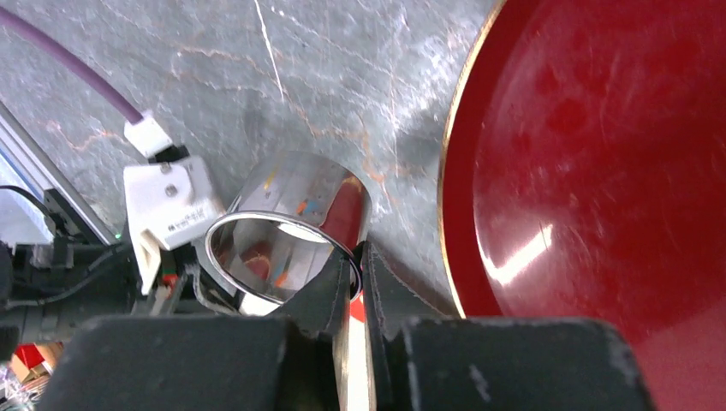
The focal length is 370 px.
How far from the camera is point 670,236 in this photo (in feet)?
0.493

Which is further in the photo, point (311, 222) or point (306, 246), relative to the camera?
point (306, 246)

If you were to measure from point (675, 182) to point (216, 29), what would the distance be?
0.265m

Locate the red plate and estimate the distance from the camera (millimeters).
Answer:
[599,171], 156 millimeters

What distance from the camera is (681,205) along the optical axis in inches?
5.73

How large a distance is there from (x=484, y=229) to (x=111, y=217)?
0.409m

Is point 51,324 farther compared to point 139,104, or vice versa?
point 139,104

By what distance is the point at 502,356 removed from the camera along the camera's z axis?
32 millimetres

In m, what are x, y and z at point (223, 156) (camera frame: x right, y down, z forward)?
(-0.105, -0.039, 0.281)

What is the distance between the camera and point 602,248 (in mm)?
165

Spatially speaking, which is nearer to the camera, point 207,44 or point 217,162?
point 207,44

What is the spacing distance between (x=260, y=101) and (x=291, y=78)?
0.103ft

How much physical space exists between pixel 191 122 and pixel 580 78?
263mm

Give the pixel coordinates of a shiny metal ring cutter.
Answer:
(290, 227)

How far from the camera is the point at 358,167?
22.2 centimetres

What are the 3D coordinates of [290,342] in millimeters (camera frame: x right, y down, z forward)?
(-7, 13, 34)

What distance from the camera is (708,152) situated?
0.448ft

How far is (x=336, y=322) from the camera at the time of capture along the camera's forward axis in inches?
2.86

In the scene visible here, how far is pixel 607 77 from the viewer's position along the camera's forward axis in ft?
0.474
